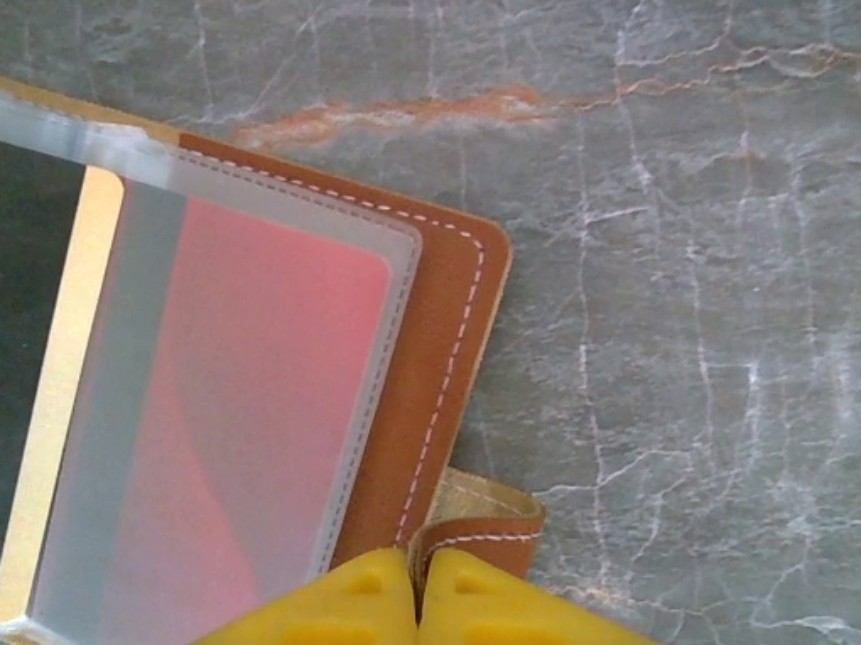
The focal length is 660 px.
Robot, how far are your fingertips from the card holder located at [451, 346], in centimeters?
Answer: 3.5 centimeters
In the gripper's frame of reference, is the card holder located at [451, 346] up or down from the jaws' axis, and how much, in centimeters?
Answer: up by 2.7 centimeters
